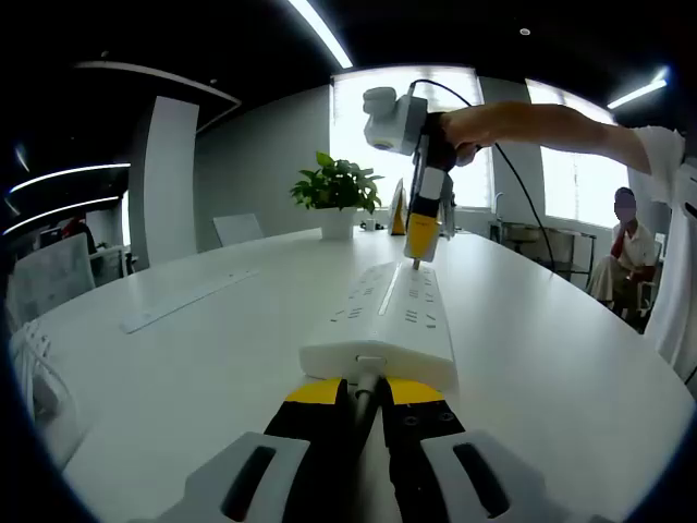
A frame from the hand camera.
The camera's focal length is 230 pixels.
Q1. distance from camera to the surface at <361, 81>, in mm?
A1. 2093 millimetres

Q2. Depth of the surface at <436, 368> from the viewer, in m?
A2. 0.101 metres

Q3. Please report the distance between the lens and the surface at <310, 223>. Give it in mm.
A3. 2599 millimetres

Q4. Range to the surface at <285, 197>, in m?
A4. 2.568 metres

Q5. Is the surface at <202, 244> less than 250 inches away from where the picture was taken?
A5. yep

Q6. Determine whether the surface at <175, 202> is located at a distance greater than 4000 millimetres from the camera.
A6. nope

